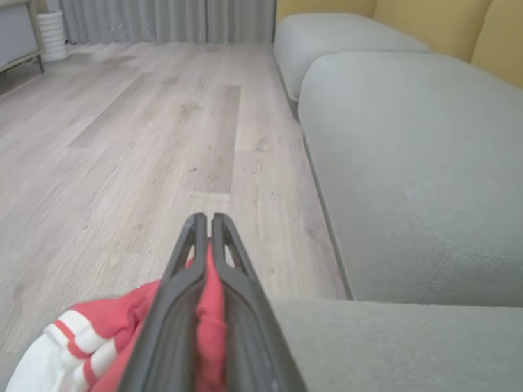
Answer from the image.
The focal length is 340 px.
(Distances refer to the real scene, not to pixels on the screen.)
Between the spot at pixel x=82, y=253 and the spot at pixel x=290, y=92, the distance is 1.2m.
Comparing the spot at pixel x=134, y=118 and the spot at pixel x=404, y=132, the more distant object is the spot at pixel x=134, y=118.
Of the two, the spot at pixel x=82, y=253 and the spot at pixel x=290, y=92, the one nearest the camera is the spot at pixel x=82, y=253.
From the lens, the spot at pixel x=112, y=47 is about 3.0m away.
